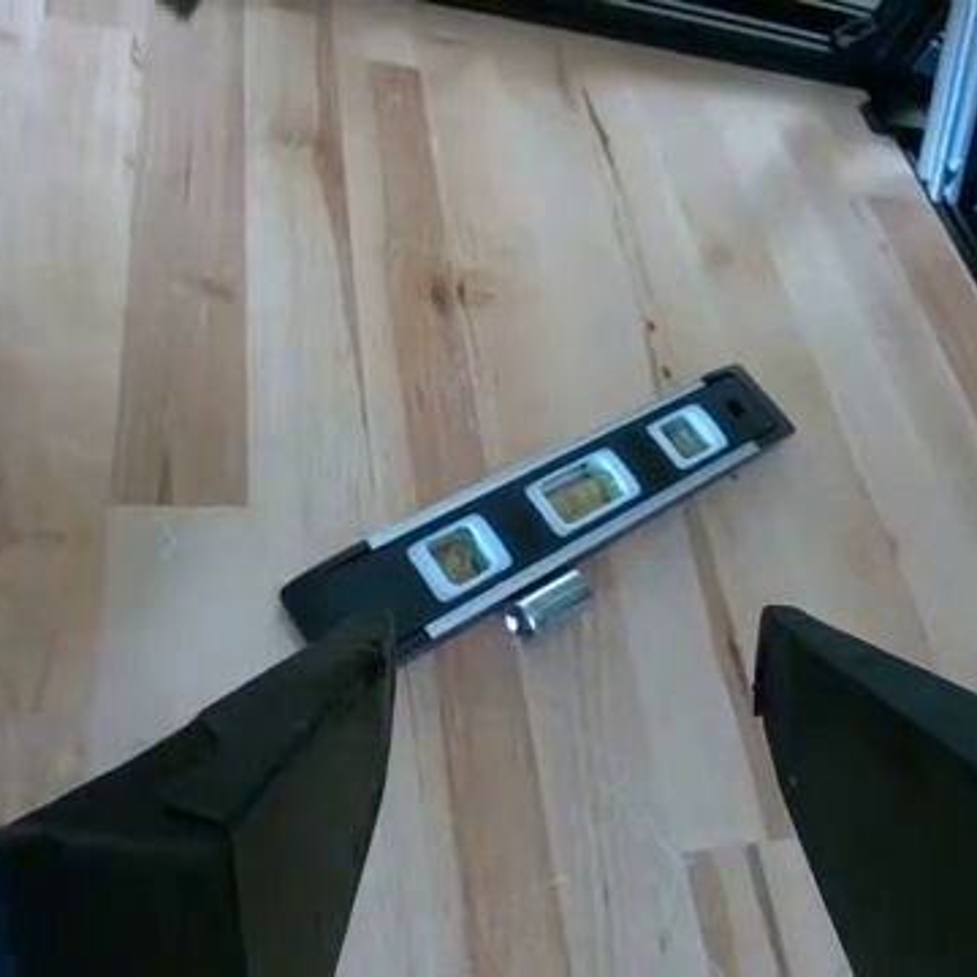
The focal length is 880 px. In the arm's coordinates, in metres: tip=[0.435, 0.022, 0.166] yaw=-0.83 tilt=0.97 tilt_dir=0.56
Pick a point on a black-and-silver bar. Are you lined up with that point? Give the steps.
Black-and-silver bar: pixel (557, 503)
Spot straight below the gripper: (393, 898)
Error right in the image ≈ 0.049 m
Error up in the image ≈ 0.132 m
Image right, in the arm's axes = (cos(yaw), sin(yaw)) = (cos(-0.83), sin(-0.83)) = (0.675, -0.738)
Image up, in the arm's axes = (-sin(yaw), cos(yaw)) = (0.738, 0.675)
Move = error right · image right + error up · image up = 0.049 · (0.675, -0.738) + 0.132 · (0.738, 0.675) = (0.130, 0.053) m
Goal = tip + move = (0.435, 0.022) + (0.130, 0.053) = (0.565, 0.075) m
Distance to move = √(0.130² + 0.053²) = 0.140 m
Lined up (within 0.02 m)? 0.140 ≥ 0.02, so no
